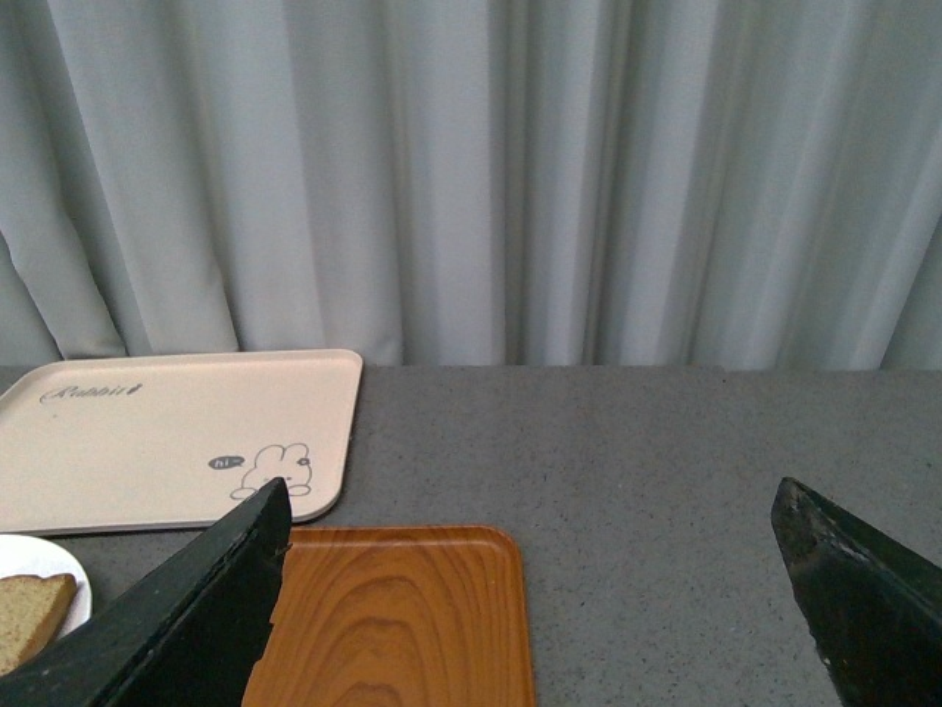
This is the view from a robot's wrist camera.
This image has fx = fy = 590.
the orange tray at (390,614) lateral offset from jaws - Left 6 cm
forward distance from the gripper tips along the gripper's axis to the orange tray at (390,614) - 18 cm
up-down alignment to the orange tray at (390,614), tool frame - Down 28 cm
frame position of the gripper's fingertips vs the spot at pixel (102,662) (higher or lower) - Higher
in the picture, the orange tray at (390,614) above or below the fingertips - Below
